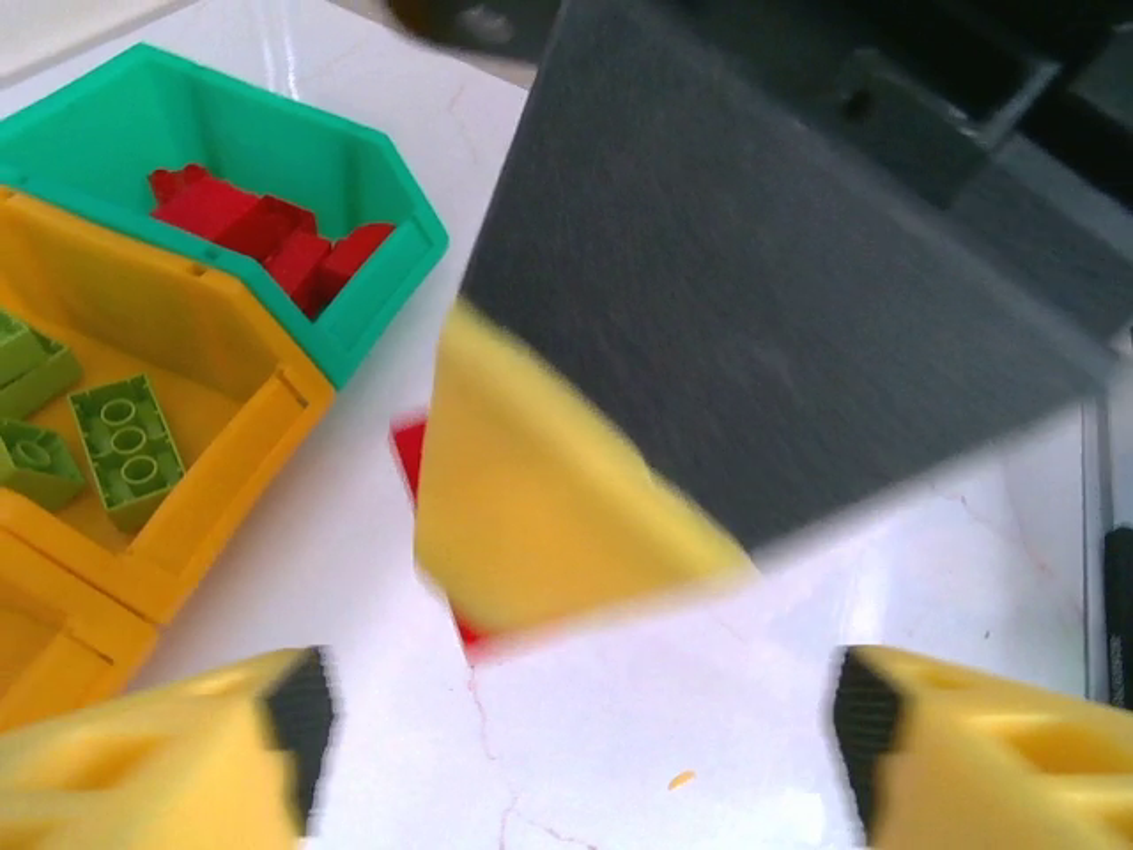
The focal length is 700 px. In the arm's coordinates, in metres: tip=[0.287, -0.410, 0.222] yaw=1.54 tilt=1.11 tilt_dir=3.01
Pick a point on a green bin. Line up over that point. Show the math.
Green bin: pixel (399, 248)
Going straight down, the gripper lands at: (579, 683)
Gap right in the image ≈ -0.061 m
Gap up in the image ≈ 0.262 m
Image right, in the arm's axes = (cos(yaw), sin(yaw)) = (cos(1.54), sin(1.54)) = (0.031, 1.000)
Image up, in the arm's axes = (-sin(yaw), cos(yaw)) = (-1.000, 0.031)
Move = gap right × image right + gap up × image up = -0.061 × (0.031, 1.000) + 0.262 × (-1.000, 0.031) = (-0.264, -0.053) m
Goal = tip + move = (0.287, -0.410) + (-0.264, -0.053) = (0.023, -0.463) m
Length of the move = √((-0.264)² + (-0.053)²) = 0.269 m
Already lined up (within 0.02 m)? 0.269 ≥ 0.02, so no
